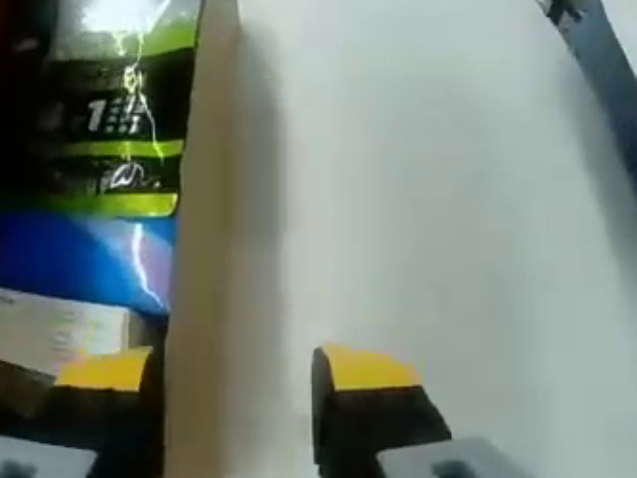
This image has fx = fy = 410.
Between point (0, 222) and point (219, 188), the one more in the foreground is point (0, 222).
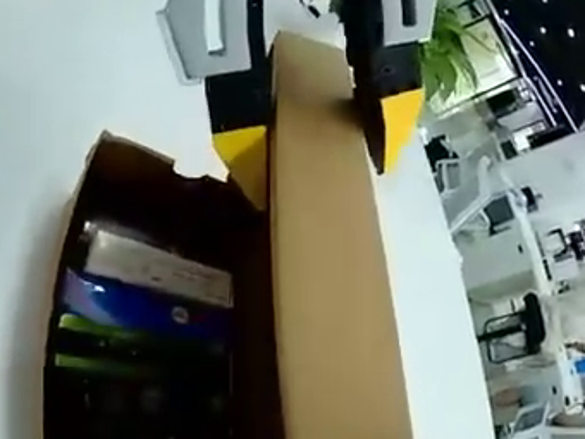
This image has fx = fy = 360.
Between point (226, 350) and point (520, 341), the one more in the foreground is point (226, 350).
